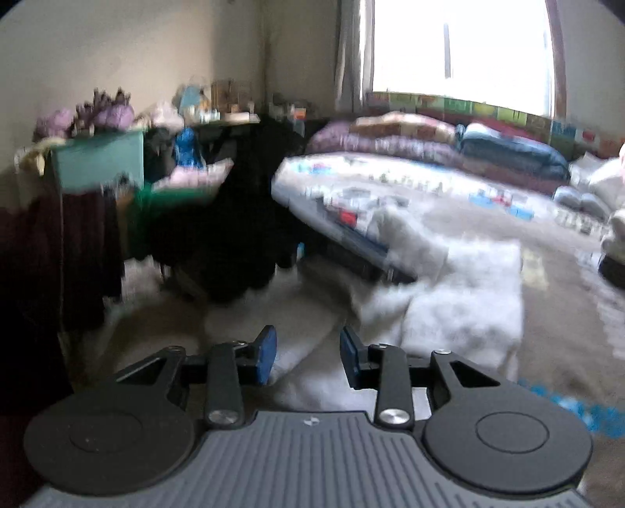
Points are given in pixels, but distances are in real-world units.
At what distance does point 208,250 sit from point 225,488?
203mm

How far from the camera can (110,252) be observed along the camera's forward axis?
21.2 cm

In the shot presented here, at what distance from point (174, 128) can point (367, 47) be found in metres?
1.270

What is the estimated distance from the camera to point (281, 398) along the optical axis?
16.4 centimetres

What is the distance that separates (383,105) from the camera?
156.9 centimetres

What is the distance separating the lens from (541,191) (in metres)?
0.882

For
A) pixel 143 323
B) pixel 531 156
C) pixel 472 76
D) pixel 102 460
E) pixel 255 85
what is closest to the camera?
pixel 102 460

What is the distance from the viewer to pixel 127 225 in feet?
0.715

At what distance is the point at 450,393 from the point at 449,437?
0.016 metres

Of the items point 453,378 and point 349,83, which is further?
point 349,83

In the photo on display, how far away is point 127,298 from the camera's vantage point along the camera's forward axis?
24.9 centimetres

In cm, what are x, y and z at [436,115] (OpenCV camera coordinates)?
(73.6, -85.6, 142.2)

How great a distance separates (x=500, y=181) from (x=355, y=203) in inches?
32.95

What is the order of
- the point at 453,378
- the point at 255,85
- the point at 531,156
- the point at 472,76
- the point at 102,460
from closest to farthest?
the point at 102,460
the point at 453,378
the point at 531,156
the point at 472,76
the point at 255,85

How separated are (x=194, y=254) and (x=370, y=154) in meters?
1.264

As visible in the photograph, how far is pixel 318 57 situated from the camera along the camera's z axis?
1.642 m

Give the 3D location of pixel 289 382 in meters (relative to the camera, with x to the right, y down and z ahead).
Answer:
(-0.013, 0.075, 0.175)

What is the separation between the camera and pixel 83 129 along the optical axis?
823mm

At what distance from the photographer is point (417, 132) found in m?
1.249

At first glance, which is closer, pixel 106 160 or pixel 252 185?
pixel 252 185

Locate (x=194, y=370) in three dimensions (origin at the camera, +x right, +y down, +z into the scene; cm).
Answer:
(-3.5, 3.2, 8.1)

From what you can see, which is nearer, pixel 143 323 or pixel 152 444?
pixel 152 444

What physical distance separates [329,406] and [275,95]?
7.576 feet
